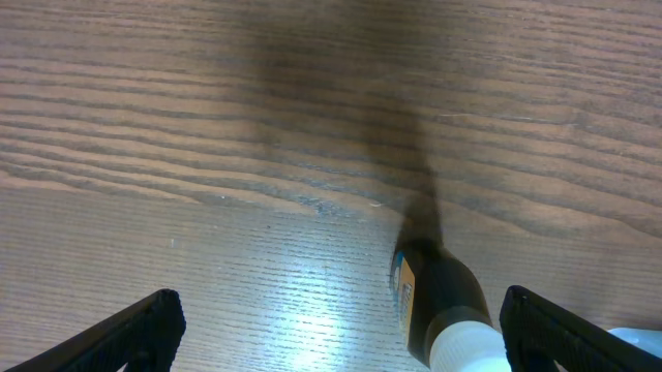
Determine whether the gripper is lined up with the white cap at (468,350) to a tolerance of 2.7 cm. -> no
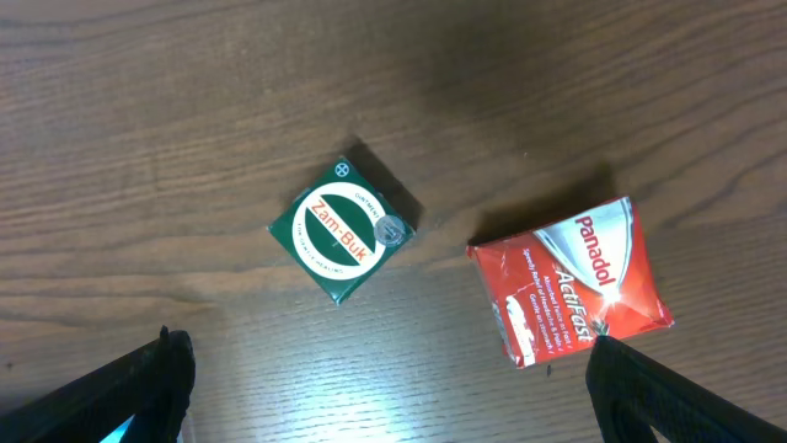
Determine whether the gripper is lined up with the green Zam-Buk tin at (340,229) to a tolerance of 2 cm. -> no
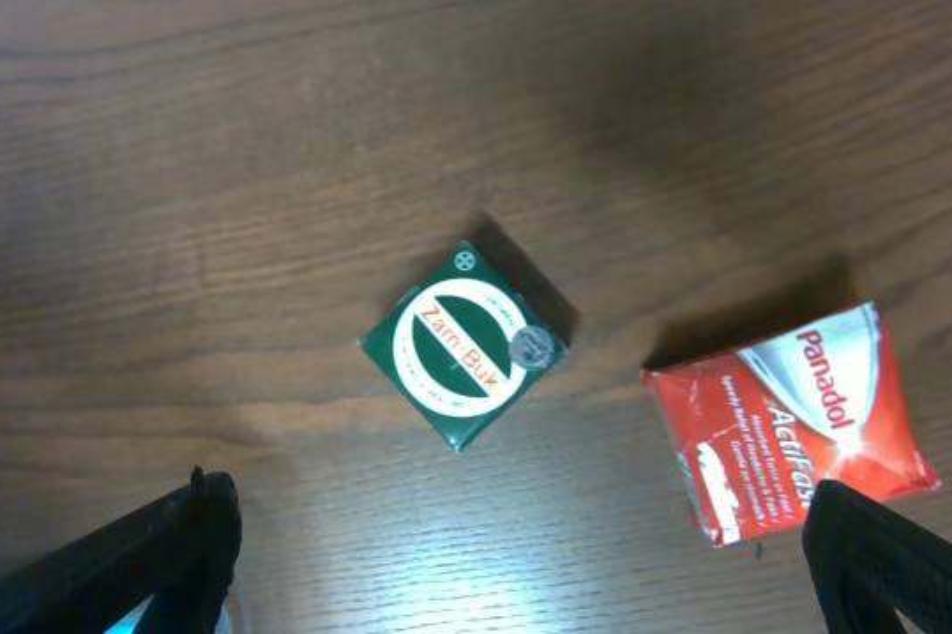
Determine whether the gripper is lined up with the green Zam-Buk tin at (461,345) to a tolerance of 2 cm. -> no
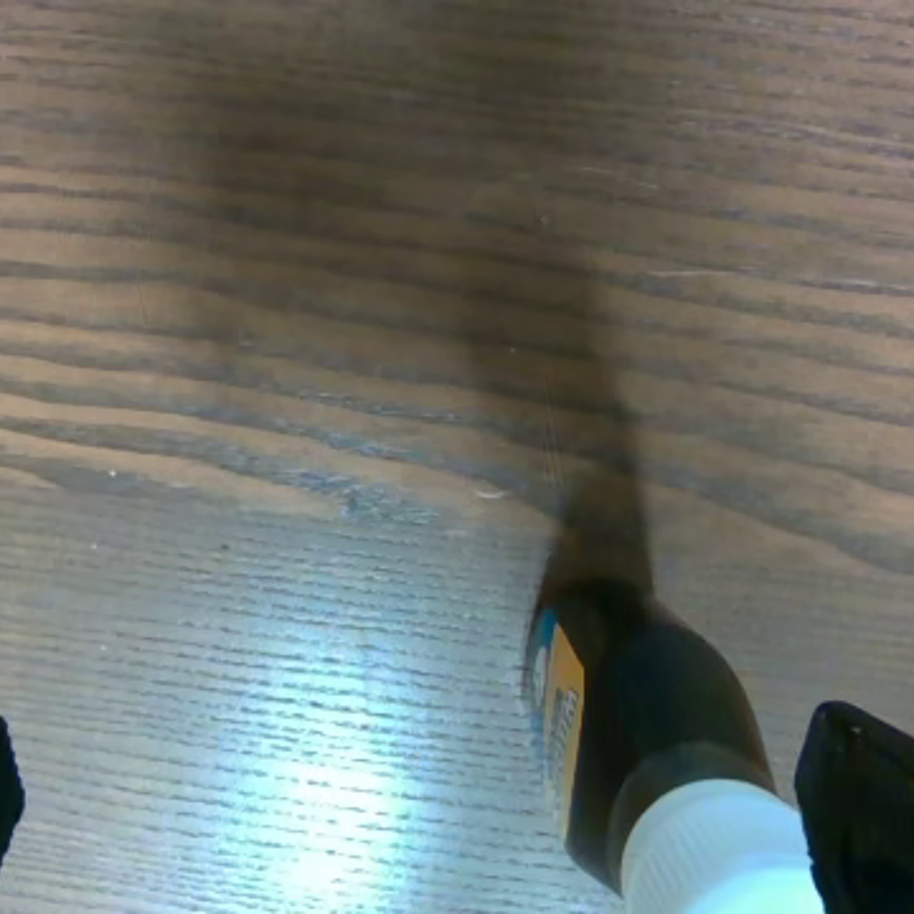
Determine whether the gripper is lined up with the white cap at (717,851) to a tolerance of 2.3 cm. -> no
